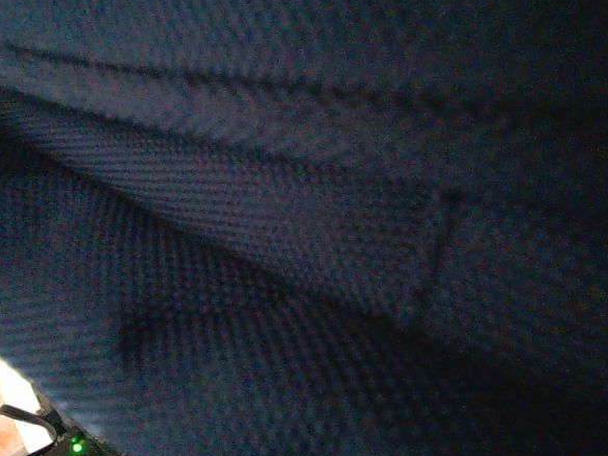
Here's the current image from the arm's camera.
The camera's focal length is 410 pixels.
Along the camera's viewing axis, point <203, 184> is 73 millimetres out.
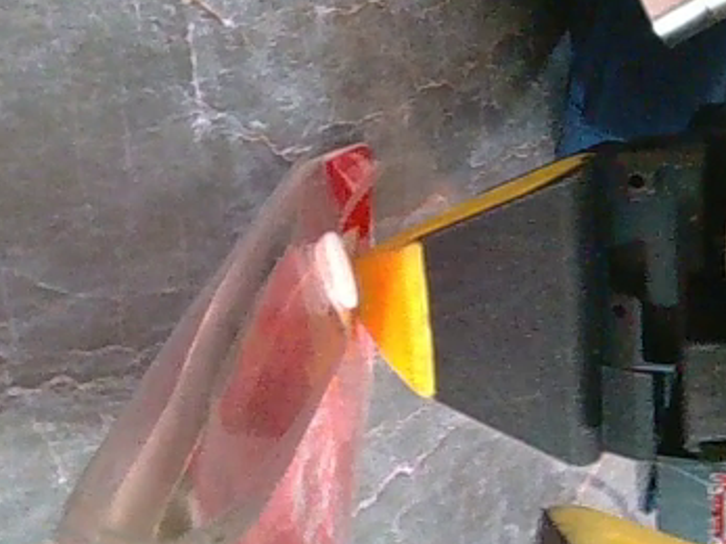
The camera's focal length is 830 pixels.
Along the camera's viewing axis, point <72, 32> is 138 millimetres out.
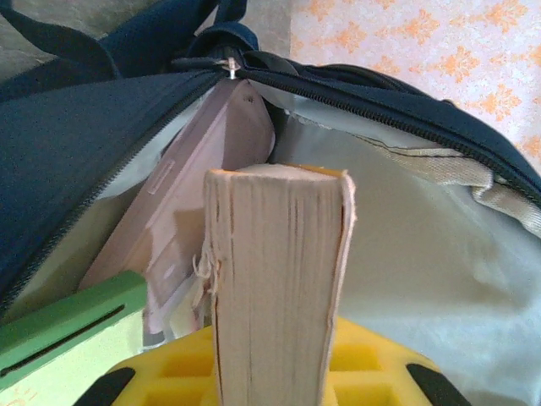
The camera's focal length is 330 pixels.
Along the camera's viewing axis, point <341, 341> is 72 millimetres out.
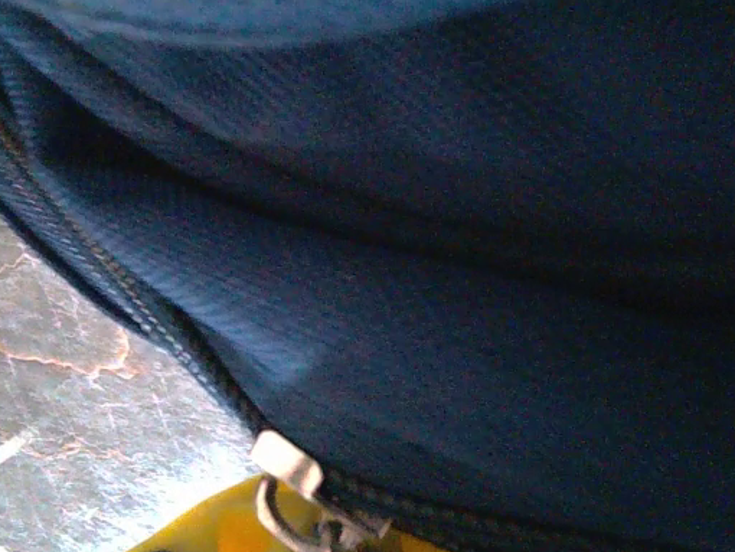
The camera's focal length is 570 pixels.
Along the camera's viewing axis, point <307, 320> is 72 millimetres out.
